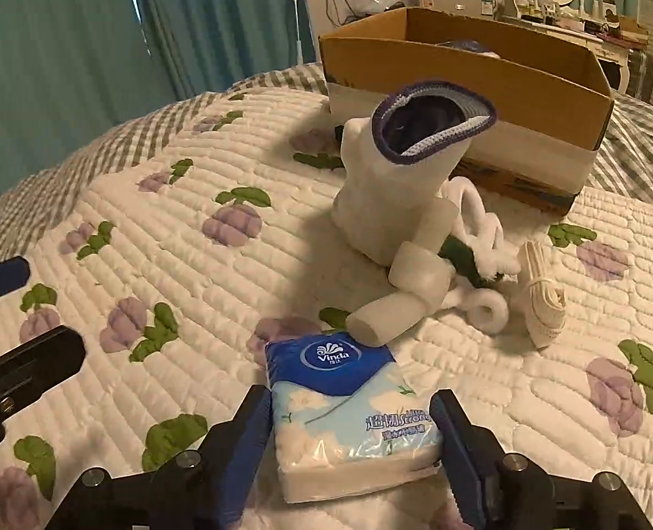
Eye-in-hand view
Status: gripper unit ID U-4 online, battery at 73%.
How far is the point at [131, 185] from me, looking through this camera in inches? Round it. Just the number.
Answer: 12
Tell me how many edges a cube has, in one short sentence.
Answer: A cube has 12 edges.
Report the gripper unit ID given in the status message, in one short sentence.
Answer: The gripper unit ID is U-4.
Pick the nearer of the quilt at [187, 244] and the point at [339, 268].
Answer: point at [339, 268]
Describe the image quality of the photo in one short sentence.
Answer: The photo is somewhat soft and grainy, with fine details smeared.
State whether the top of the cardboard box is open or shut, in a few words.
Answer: It is open.
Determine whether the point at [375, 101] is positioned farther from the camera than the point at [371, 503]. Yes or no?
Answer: yes
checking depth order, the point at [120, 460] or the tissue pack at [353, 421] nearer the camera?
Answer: tissue pack at [353, 421]
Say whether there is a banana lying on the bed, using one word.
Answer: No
